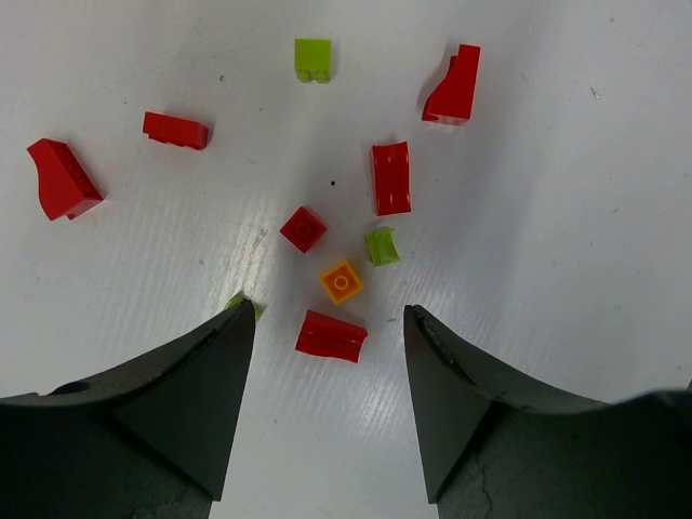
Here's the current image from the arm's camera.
would 1.8 in of forward travel leave the gripper short of the red arched lego @ (68, 194) Yes
For alignment with the red arched lego @ (68, 194), what lateral step should the arm take (inches)? 4.7 in left
